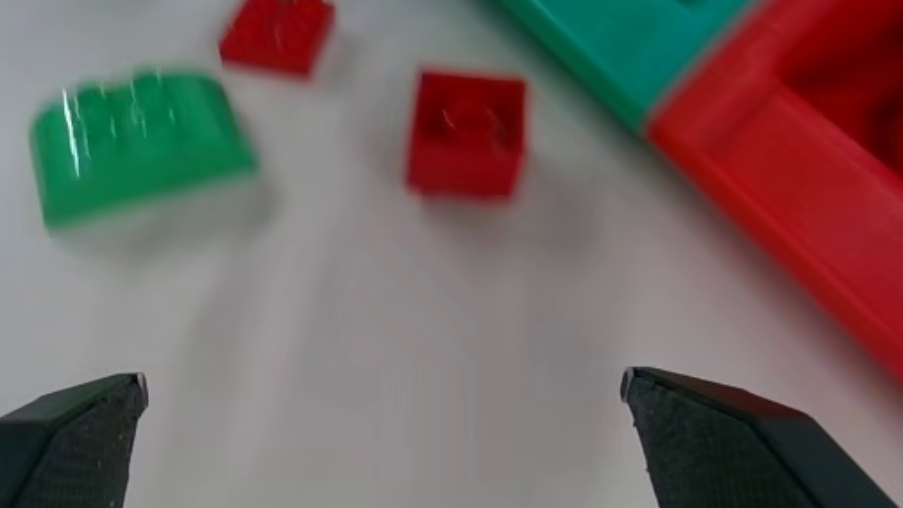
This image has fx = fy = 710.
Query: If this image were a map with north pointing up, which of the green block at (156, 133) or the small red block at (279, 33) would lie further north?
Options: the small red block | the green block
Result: the small red block
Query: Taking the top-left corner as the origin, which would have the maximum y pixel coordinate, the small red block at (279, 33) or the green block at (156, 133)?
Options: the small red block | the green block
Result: the green block
